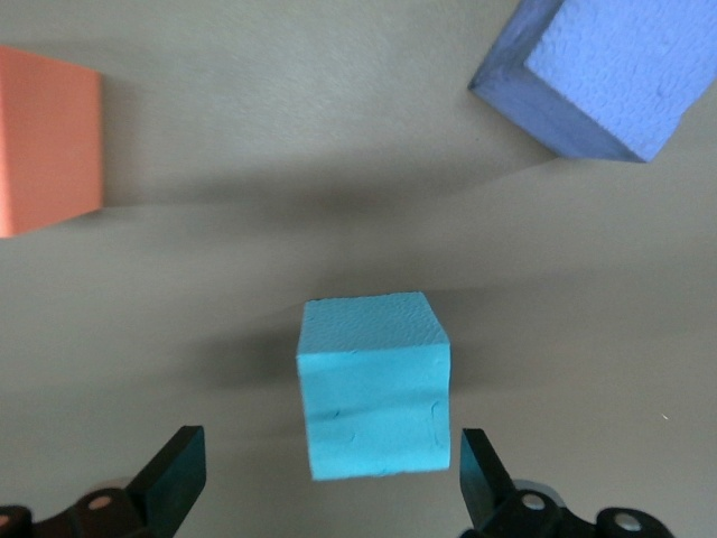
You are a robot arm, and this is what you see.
According to the camera on the gripper, do we move up or down to point at the block at column 374, row 353?
Up.

Where is the orange cube left-right relative to the gripper fingers, and how far? Round it.
Left by 10 centimetres.

Gripper needs to go left or right to reach the block at column 374, row 353?
Right.

What is the vertical displacement of the orange cube from the gripper axis in the tool frame? Round it.
Up by 12 centimetres.

